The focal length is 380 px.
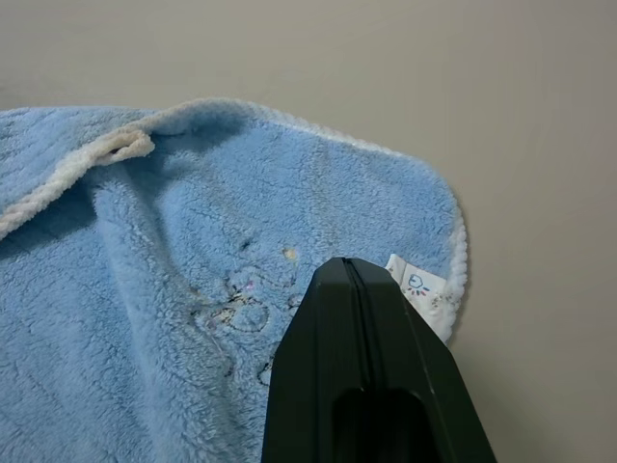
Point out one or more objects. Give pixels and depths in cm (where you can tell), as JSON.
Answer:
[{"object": "faint embroidered motif", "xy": [237, 313], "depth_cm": 12.1}, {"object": "small white tag", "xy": [416, 286]}]

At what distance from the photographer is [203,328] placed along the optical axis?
115 millimetres

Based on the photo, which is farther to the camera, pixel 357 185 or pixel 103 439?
pixel 357 185

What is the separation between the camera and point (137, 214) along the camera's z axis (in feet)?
0.457

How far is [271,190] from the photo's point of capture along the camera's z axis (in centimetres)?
15.9

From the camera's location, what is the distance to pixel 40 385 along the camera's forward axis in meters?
0.113

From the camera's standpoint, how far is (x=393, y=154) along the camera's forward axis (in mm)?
176

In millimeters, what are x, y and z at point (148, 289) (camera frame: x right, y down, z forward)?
(-48, 18, 118)

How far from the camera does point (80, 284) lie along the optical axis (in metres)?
0.132

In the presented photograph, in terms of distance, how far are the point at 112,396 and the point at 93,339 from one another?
0.021 metres

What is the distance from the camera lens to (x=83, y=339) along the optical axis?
119 millimetres

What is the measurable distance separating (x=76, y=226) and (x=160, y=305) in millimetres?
60

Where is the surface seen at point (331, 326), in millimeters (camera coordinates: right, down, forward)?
(5, 16, 66)

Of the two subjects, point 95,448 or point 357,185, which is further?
point 357,185

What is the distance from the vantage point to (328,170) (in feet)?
0.553

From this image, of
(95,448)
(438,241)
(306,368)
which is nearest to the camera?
(306,368)

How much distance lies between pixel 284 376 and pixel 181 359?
0.053 meters
